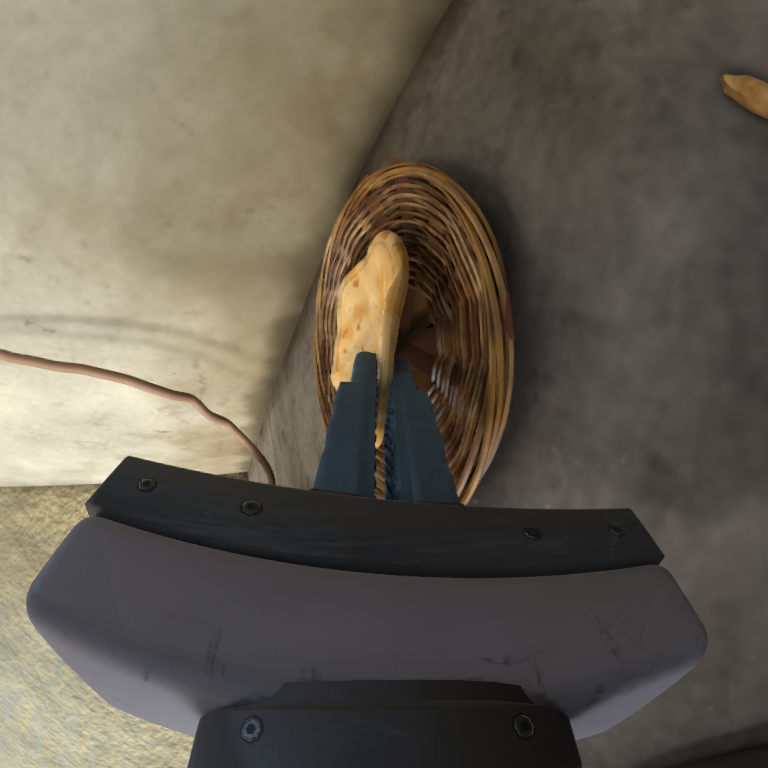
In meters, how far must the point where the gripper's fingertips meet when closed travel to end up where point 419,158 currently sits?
0.167

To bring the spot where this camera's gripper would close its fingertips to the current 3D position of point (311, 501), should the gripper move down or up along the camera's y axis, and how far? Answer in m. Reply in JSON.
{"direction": "down", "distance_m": 0.029}

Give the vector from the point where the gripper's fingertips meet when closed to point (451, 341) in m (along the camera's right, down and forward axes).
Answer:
(0.042, -0.020, 0.013)

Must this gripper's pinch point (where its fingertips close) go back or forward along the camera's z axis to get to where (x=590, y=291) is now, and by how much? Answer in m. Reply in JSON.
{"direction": "back", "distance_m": 0.066}

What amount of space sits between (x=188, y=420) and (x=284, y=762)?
866mm

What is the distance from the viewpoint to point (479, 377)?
0.603 ft

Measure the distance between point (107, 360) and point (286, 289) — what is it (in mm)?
318

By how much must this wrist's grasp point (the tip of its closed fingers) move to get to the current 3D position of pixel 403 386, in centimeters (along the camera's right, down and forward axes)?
(1.0, 0.6, -4.4)

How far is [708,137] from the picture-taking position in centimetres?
8.0

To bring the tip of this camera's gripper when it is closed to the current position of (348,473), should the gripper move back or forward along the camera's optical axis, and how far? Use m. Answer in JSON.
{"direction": "back", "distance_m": 0.107}

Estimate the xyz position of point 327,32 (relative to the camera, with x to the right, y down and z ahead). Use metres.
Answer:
(-0.042, -0.262, 0.195)

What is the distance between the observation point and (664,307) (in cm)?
11.2

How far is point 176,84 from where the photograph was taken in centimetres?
19.7

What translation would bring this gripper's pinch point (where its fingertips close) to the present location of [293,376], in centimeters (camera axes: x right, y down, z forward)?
(-14.1, -0.6, 37.9)

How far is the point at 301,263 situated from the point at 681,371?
0.417 metres

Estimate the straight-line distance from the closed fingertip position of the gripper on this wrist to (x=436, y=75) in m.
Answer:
0.226

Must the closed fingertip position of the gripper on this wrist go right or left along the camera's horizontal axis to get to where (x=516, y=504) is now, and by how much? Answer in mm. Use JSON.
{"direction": "right", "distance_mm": 73}

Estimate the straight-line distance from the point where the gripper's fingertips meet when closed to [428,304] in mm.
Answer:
64

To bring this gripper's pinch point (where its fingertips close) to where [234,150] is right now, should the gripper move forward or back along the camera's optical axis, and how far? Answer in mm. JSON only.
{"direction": "forward", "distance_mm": 65}

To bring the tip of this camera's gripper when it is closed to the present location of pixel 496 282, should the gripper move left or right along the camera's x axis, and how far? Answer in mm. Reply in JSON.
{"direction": "right", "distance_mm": 50}
